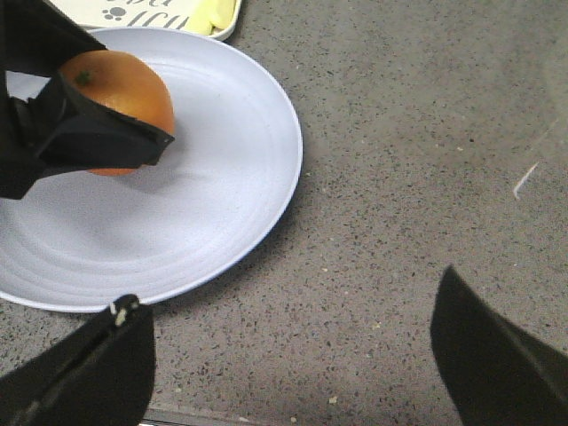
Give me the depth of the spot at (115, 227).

It's 27.4cm away.

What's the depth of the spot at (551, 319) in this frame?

Roughly 26.0cm from the viewpoint.

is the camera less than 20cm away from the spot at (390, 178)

No

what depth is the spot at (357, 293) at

I'd estimate 26.0cm.

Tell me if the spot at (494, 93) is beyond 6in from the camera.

Yes

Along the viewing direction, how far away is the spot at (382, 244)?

Its depth is about 28.0cm.

